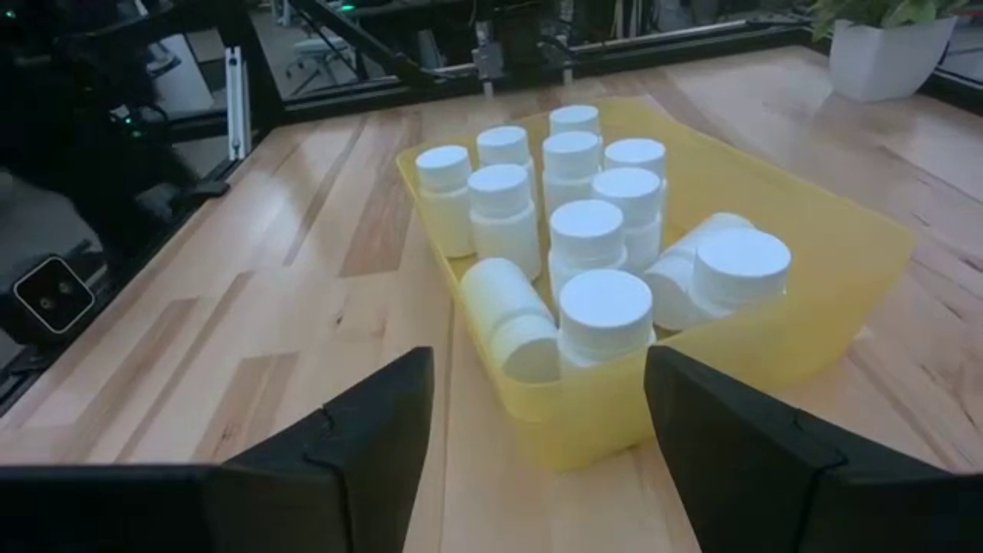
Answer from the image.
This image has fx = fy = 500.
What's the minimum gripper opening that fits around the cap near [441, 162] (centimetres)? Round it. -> roughly 3 cm
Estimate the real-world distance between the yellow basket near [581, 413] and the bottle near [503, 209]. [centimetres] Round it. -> roughly 14 cm
